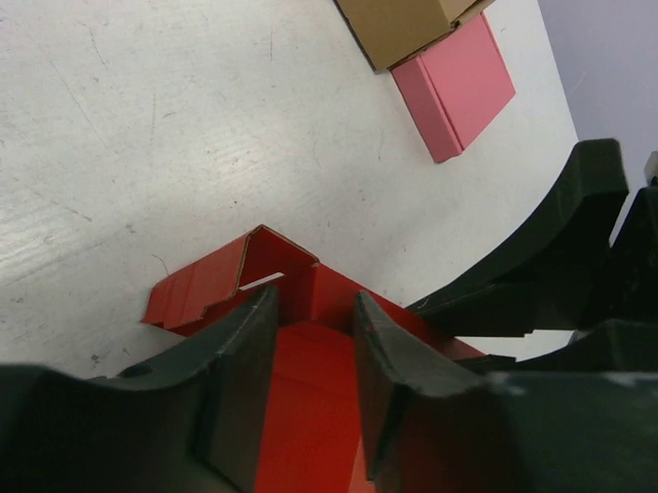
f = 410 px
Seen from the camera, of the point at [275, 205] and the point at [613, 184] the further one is the point at [275, 205].
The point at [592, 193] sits 110 millimetres from the camera.
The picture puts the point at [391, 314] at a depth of 164 millimetres.
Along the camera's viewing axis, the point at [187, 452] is 64 millimetres out.
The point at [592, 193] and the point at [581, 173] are 7 millimetres apart.
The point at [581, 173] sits 113 millimetres from the camera.
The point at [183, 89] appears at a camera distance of 202 millimetres.
